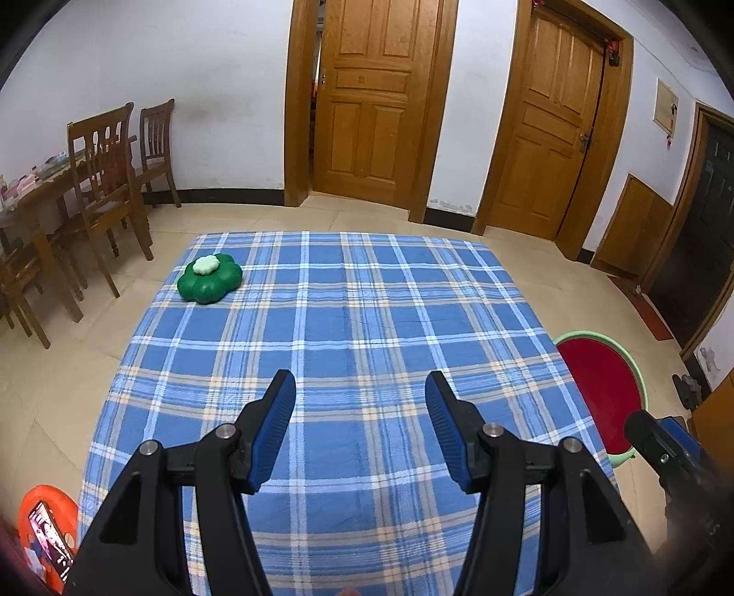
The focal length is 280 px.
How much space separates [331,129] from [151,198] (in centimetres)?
170.6

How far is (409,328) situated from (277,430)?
25.7 cm

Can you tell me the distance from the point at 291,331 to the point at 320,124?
1989 millimetres

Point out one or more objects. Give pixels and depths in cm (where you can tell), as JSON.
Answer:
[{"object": "wooden table", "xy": [28, 202]}, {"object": "phone", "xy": [44, 532]}, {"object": "blue plaid tablecloth", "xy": [349, 330], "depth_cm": 32.0}]

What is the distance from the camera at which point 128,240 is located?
4.881ft

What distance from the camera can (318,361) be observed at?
283 millimetres

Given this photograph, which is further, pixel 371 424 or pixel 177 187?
pixel 177 187

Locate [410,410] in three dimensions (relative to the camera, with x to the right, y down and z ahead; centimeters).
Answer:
(4.4, 10.1, 24.9)

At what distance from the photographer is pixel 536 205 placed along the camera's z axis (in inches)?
71.94

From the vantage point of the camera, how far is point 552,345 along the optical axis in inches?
12.72

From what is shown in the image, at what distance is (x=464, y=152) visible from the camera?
148.3cm

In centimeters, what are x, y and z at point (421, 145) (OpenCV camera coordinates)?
(38.4, -104.5, 162.8)

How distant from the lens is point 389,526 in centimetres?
16.6

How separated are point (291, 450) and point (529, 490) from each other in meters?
0.219

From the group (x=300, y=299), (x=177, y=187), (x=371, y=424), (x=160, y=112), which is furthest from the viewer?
(x=177, y=187)

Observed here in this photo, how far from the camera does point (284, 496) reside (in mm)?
178

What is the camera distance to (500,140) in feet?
4.559

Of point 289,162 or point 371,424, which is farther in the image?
point 289,162
